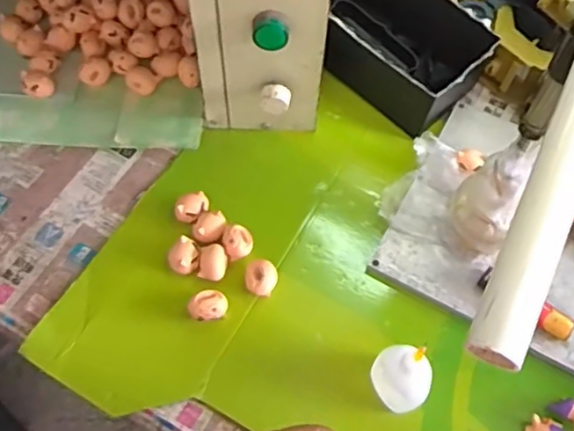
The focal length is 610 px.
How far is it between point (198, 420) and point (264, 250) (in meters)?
0.15

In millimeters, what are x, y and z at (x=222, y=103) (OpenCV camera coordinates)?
(-58, -100, 547)

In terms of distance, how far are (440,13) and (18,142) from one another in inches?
16.79

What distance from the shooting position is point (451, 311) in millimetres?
503

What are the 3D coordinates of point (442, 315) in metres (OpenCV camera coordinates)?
(0.129, 0.082, 0.505)

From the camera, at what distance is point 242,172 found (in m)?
0.56

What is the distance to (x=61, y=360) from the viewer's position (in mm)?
483

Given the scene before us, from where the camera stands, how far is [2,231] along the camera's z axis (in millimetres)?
538

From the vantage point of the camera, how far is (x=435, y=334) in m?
0.50

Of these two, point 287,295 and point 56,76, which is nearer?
point 287,295

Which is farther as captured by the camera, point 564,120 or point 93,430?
point 93,430

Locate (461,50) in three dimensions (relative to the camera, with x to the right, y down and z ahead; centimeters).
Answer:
(17.1, -16.2, 60.0)

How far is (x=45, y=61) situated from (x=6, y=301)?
229 mm

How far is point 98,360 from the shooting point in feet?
1.58

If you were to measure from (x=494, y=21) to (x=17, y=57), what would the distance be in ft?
1.52

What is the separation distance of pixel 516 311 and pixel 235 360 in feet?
1.02

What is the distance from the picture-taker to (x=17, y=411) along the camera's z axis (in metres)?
1.13

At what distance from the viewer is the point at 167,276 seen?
51.5 cm

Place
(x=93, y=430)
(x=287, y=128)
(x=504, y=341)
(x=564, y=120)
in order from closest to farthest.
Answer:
(x=504, y=341) → (x=564, y=120) → (x=287, y=128) → (x=93, y=430)

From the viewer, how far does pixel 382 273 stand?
51.8cm

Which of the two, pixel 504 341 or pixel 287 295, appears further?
pixel 287 295

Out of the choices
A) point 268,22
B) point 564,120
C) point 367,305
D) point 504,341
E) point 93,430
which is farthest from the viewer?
point 93,430

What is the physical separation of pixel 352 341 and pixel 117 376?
0.618 ft
